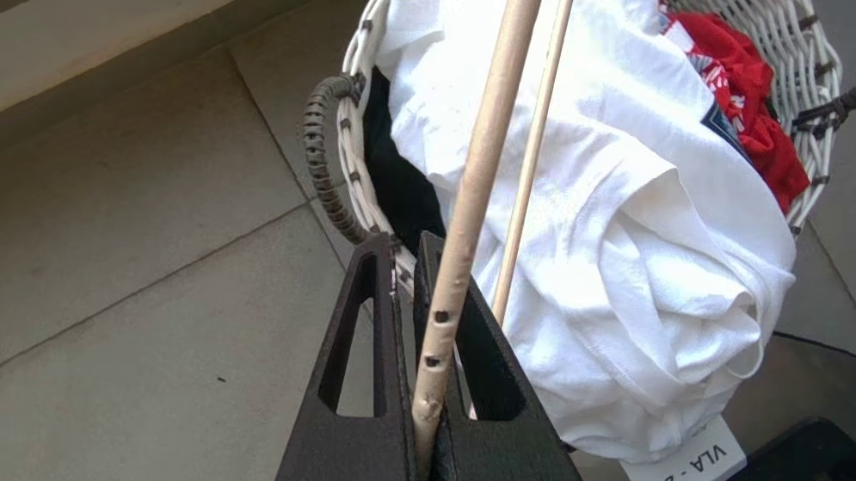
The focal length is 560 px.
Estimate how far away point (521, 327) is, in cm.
40.0
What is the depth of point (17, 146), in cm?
72.3
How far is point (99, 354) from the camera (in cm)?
73.7
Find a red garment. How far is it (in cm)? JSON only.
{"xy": [737, 75], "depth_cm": 41.2}
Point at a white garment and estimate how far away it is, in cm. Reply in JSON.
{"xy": [653, 277], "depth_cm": 37.8}
